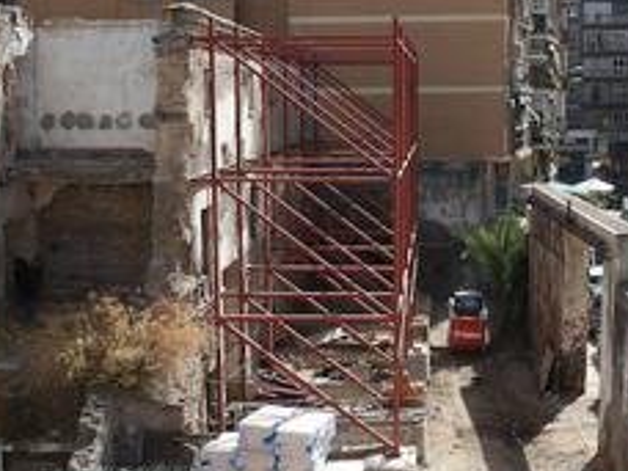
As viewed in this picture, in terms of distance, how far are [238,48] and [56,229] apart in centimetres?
531

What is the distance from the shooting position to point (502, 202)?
1488 inches

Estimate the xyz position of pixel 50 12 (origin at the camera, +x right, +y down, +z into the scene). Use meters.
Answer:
(-8.82, -7.55, 39.41)

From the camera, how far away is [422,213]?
3627 cm

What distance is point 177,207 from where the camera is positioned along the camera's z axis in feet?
64.1

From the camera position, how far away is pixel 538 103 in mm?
50295

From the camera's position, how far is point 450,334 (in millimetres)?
28144

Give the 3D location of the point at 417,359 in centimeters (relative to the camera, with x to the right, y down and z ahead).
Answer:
(210, 250, 2263)

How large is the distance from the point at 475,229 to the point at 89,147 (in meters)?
13.7

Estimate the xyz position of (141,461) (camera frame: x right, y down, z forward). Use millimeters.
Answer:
(-2602, 3460, 17632)

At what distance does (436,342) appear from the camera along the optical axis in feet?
95.8

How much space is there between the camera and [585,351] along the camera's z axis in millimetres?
24263

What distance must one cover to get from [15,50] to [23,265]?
13.2ft

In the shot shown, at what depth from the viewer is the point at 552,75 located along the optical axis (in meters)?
50.9

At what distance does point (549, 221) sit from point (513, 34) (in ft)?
48.0

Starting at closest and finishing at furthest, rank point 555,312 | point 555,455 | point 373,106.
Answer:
point 555,455 → point 555,312 → point 373,106

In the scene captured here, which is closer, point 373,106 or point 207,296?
point 207,296

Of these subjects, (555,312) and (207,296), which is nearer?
(207,296)

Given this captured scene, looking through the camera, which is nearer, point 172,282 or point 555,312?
point 172,282

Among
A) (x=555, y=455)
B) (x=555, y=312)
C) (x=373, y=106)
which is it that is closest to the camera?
(x=555, y=455)

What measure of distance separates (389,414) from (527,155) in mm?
24809

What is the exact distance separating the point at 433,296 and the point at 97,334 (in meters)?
18.3

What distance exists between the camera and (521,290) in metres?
30.2
